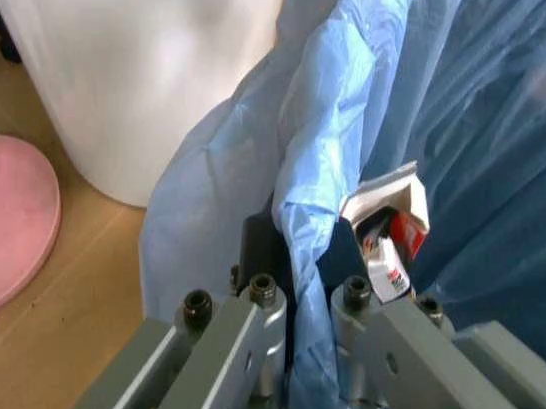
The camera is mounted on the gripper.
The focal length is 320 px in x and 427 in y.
hey which is further back, the surface at (70, 398) or the surface at (355, 293) Answer: The surface at (70, 398)
the depth at the surface at (490, 237)? Answer: 22.3 centimeters
Estimate the camera's range to the surface at (496, 253). Answer: 22.4 centimeters
Say the depth of the surface at (315, 57). Answer: 11.3 centimeters
how far away is the surface at (172, 24) from the camera in this shot Answer: 28.8 centimeters
